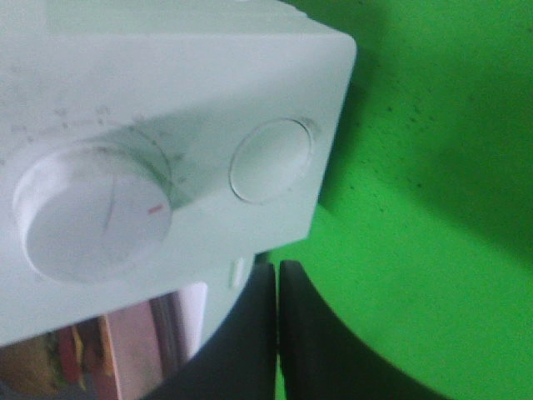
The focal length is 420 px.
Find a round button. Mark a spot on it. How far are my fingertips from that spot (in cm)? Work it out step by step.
Where the fingertips would meet: pixel (267, 293), depth ≈ 12.0 cm
Round button: pixel (92, 207), depth ≈ 10.2 cm
Ahead = object depth − fingertip depth = 10.2 − 12.0 = -1.8 cm
Right of the fingertips ≈ -4.3 cm
Down from the fingertips ≈ -2.6 cm
Distance = √(ahead² + right² + down²) = √((-1.8)² + (-4.3)² + (-2.6)²) = 5.3 cm
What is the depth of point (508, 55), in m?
0.118
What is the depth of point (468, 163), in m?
0.133
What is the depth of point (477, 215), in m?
0.133
